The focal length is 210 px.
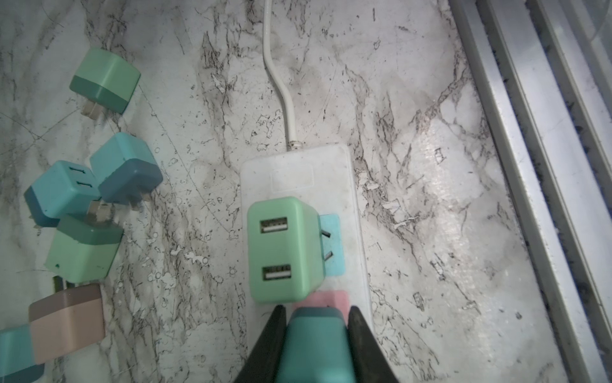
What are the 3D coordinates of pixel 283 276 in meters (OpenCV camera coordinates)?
(-0.012, 0.030, 0.085)

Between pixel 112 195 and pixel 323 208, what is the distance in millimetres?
178

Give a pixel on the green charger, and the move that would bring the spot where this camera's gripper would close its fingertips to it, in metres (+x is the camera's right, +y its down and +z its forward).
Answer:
[281,248], offset (-0.013, -0.031, -0.008)

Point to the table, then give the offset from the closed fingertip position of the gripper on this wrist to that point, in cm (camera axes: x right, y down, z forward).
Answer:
[447,199], offset (9.2, -4.9, 5.4)

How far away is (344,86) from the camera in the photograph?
0.17 m

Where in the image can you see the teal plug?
[315, 345]

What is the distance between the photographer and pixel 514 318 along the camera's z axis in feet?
0.43

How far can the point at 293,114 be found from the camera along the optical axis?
7.10 inches

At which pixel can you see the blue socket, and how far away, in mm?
(332,245), 127 mm

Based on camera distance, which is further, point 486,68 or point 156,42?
point 156,42

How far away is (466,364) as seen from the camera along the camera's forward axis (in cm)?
13.3

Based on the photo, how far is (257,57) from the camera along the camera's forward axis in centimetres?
19.6

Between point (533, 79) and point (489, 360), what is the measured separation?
0.18 metres

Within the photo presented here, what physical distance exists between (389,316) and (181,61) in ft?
0.93

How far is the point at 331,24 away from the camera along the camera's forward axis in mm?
186

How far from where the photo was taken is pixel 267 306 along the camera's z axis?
131 mm

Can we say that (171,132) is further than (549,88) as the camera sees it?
Yes

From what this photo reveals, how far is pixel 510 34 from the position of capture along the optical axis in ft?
0.51

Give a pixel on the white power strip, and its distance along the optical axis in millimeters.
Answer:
[298,172], 140 millimeters

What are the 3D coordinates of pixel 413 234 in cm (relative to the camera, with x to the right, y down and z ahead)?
(6.9, 2.5, 14.9)

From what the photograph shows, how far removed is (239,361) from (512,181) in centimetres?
22.7

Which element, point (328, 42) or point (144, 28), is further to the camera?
point (144, 28)
